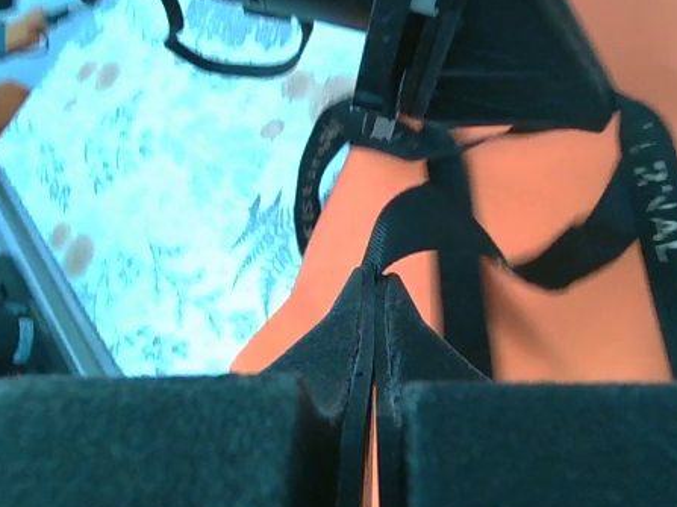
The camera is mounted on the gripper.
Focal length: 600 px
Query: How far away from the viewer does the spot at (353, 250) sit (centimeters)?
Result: approximately 33.1 cm
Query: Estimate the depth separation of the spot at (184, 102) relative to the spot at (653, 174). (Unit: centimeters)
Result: approximately 29.0 cm
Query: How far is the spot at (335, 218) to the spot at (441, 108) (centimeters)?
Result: approximately 13.9 cm
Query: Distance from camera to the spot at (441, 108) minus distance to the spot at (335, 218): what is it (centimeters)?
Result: approximately -12.9 cm
